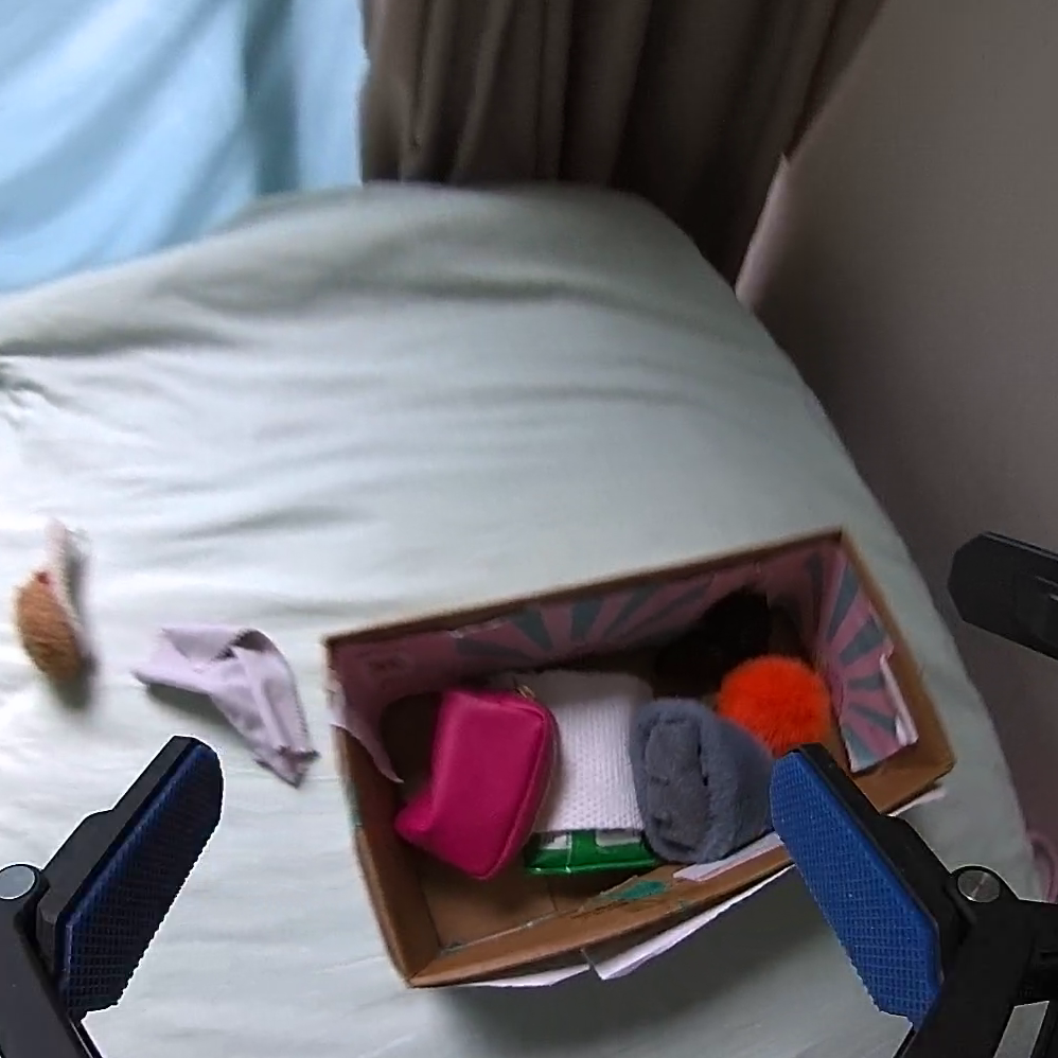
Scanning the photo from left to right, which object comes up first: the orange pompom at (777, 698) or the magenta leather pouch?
the magenta leather pouch

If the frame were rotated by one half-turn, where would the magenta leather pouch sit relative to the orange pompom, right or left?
right

